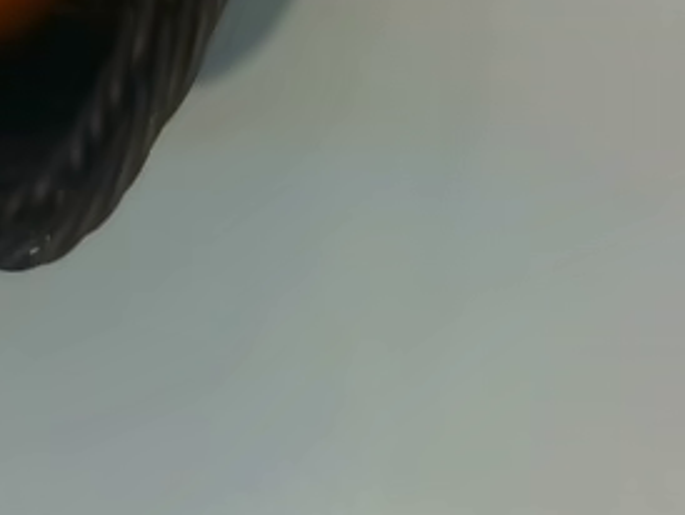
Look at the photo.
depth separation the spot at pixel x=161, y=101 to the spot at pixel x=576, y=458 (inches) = 3
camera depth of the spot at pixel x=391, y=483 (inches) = 14
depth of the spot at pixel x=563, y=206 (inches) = 14
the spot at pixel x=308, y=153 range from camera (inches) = 14
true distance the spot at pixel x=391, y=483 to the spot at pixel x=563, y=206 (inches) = 3
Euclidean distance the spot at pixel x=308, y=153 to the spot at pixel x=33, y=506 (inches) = 5
